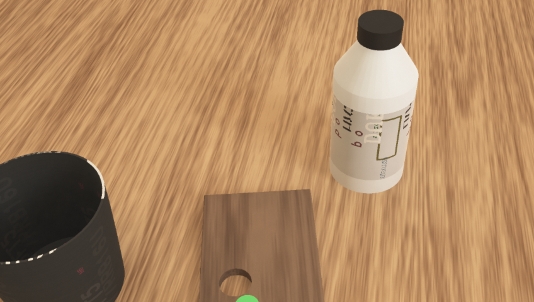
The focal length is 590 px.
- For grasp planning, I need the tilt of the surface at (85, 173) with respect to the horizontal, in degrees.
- 87 degrees
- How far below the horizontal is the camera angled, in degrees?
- 44 degrees
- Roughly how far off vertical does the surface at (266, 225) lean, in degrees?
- 90 degrees
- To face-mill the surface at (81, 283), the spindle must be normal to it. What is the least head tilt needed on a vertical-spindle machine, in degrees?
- 86 degrees
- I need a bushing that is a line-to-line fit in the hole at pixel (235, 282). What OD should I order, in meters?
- 0.022 meters
